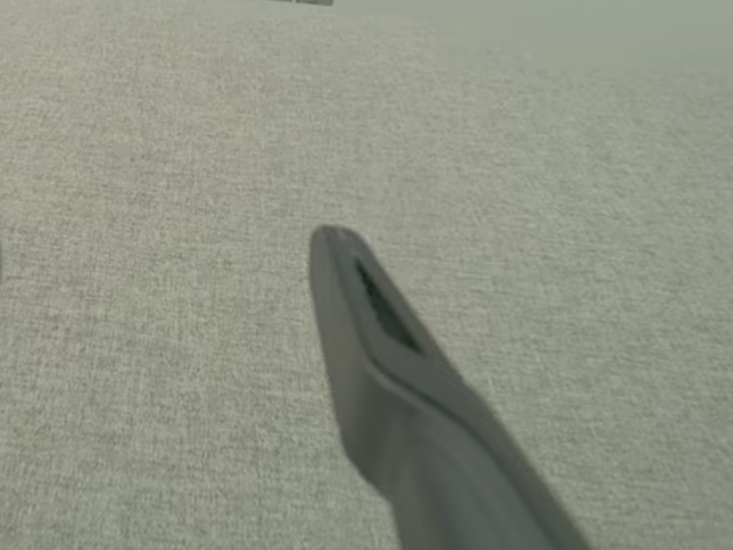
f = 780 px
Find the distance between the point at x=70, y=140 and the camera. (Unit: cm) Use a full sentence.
The point at x=70, y=140 appears at a camera distance of 28.1 centimetres.
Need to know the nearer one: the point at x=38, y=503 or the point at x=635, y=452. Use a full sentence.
Looking at the point at x=38, y=503 and the point at x=635, y=452, the camera sits closer to the point at x=38, y=503.
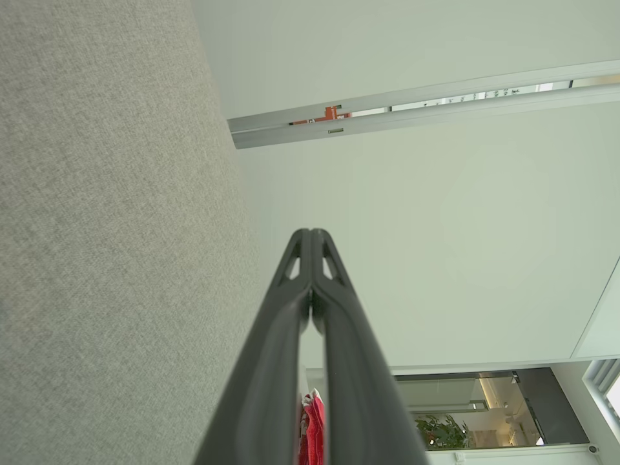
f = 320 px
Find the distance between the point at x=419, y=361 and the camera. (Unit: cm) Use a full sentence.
The point at x=419, y=361 appears at a camera distance of 116.1 centimetres.
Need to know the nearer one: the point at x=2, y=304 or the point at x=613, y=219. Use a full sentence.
Looking at the point at x=2, y=304 and the point at x=613, y=219, the camera sits closer to the point at x=2, y=304.
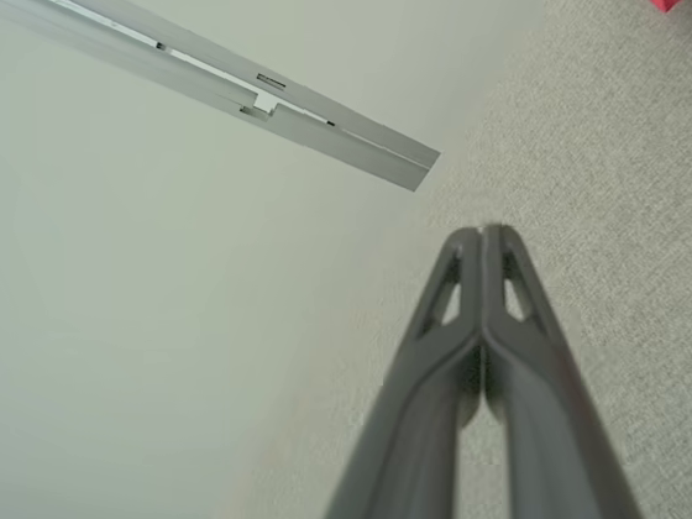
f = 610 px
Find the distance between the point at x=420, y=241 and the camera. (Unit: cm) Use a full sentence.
The point at x=420, y=241 appears at a camera distance of 43.0 centimetres.
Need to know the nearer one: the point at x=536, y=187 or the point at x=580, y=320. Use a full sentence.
Looking at the point at x=536, y=187 and the point at x=580, y=320, the camera sits closer to the point at x=580, y=320.
